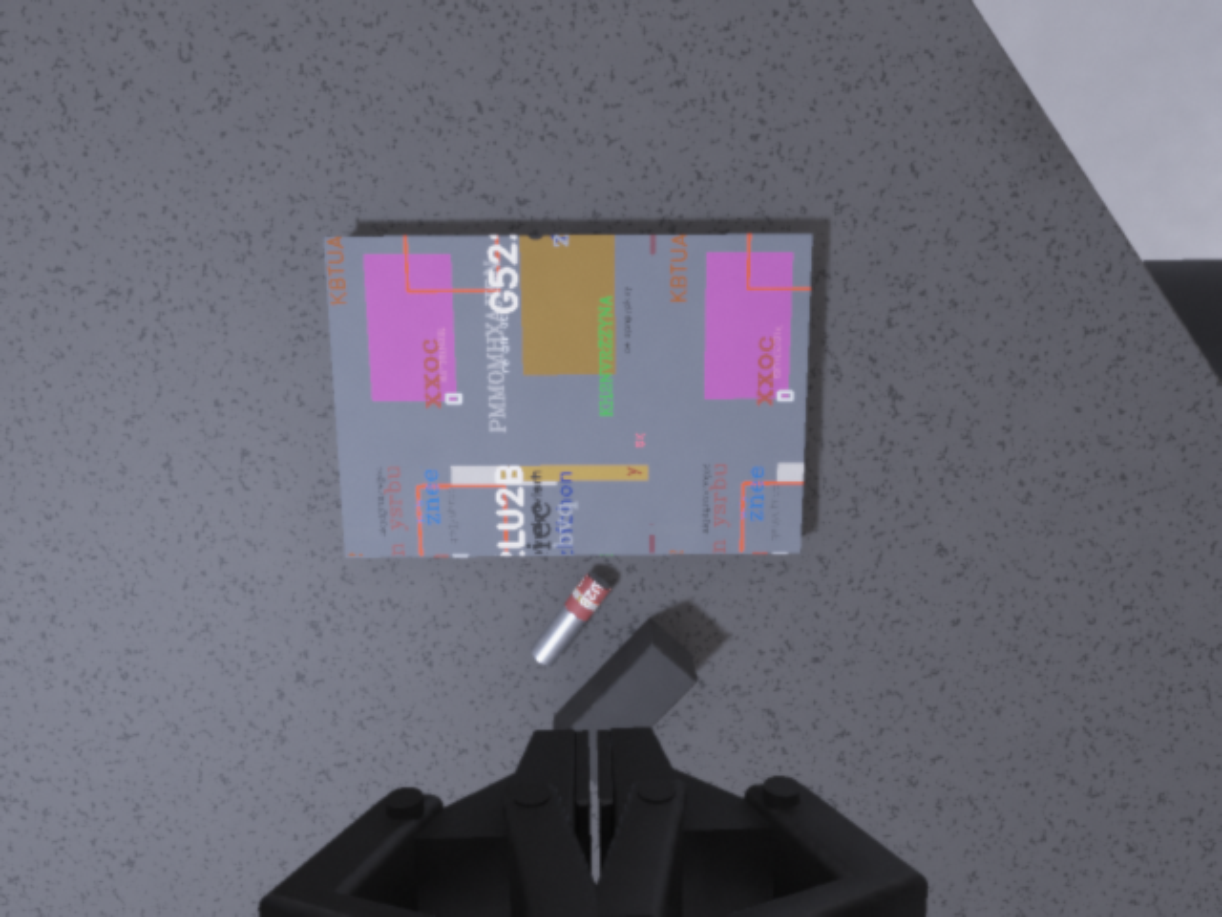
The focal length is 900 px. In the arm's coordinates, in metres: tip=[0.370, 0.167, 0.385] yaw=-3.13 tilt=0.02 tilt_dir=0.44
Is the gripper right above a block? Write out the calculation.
Block: pixel (631, 688)
Going straight down, the gripper lands at: (597, 435)
Gap right in the image ≈ 0.014 m
Gap up in the image ≈ -0.121 m
Image right, in the arm's axes = (cos(yaw), sin(yaw)) = (cos(-3.13), sin(-3.13)) = (-1.000, -0.012)
Image up, in the arm's axes = (-sin(yaw), cos(yaw)) = (0.012, -1.000)
Move = gap right × image right + gap up × image up = 0.014 × (-1.000, -0.012) + (-0.121) × (0.012, -1.000) = (-0.015, 0.121) m
New position = tip + move = (0.370, 0.167) + (-0.015, 0.121) = (0.355, 0.288) m
Distance to move = √((-0.015)² + 0.121²) = 0.122 m
Lined up (within 0.02 m)? 0.122 ≥ 0.02, so no
